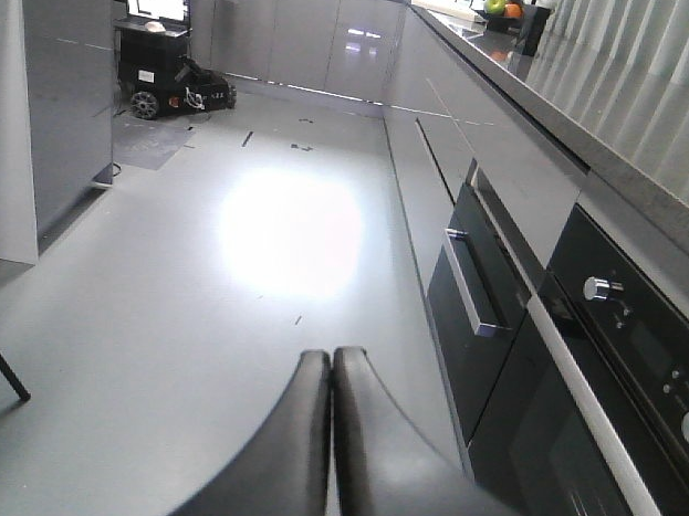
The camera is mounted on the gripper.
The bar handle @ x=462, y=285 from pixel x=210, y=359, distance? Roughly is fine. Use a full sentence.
Taking depth into account, the bar handle @ x=462, y=285 and pixel x=210, y=359 are 28 in apart.

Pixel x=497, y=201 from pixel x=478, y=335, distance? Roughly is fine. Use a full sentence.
Taking depth into account, pixel x=497, y=201 and pixel x=478, y=335 are 12 in apart.

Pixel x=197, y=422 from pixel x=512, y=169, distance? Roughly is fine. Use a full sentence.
Taking depth into account, pixel x=197, y=422 and pixel x=512, y=169 are 36 in apart.

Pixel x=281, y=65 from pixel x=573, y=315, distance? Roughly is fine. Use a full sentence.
Taking depth into account, pixel x=281, y=65 and pixel x=573, y=315 are 138 in apart.

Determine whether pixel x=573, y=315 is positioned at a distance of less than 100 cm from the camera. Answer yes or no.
yes

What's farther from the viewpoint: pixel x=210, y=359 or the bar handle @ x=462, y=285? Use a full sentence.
Checking pixel x=210, y=359 against the bar handle @ x=462, y=285, the farther from the camera turns out to be pixel x=210, y=359.

